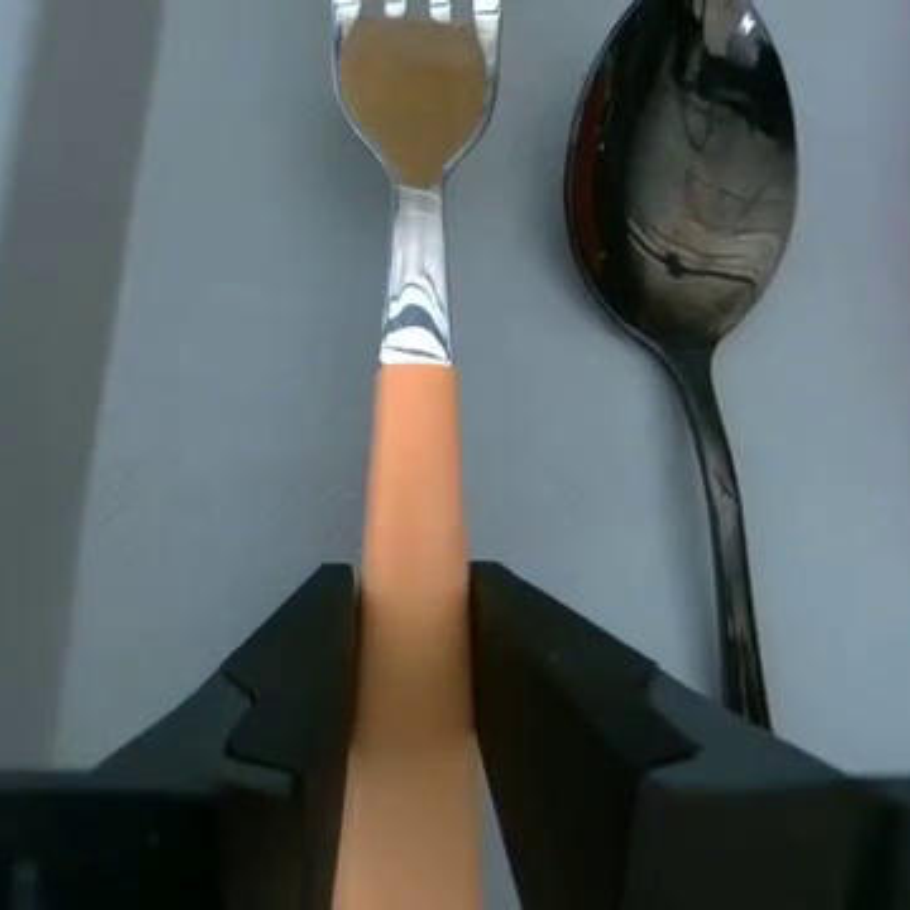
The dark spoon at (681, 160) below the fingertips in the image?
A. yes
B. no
B
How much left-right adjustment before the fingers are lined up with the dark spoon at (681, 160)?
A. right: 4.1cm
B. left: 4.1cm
A
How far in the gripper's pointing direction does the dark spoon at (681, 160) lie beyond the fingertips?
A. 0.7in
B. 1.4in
B
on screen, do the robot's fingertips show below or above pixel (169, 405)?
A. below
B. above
A
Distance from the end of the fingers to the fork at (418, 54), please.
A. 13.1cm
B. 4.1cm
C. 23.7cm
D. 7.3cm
D
